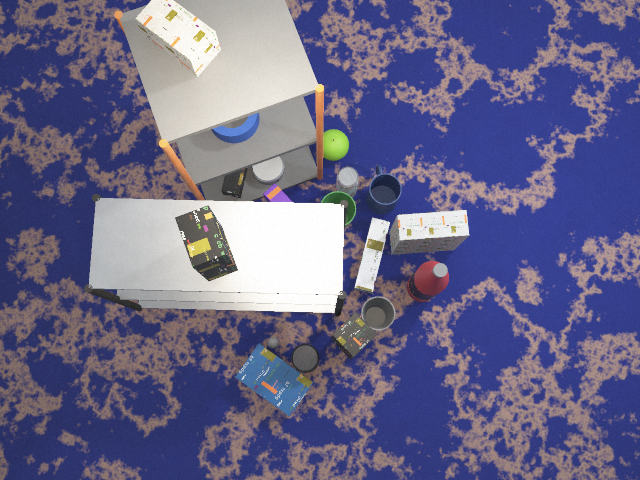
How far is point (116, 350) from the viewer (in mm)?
1850

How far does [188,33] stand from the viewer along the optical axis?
127.8cm

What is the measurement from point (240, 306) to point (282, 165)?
37.3cm

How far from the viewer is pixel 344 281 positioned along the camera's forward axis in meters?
1.881

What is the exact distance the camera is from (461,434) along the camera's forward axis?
1811mm

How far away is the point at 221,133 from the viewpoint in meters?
1.581

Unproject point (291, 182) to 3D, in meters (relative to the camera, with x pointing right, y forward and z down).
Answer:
(-0.074, 1.914, -0.149)

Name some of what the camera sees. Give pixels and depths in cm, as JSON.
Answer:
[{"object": "bottle", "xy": [428, 281], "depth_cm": 165.5}, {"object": "box", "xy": [428, 232], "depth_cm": 170.0}]

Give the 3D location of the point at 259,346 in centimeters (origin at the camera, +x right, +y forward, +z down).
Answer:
(-14.6, 178.8, 25.7)

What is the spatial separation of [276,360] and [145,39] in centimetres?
81.2

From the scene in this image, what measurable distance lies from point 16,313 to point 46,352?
0.418ft

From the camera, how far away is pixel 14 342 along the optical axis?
1.854 m

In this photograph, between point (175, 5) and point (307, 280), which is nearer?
point (175, 5)

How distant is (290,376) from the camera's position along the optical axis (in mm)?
1774

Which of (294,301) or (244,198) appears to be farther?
(244,198)

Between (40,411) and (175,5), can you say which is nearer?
(175,5)

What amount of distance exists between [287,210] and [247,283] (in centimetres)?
16.7

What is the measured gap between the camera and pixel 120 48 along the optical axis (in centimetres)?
199.8
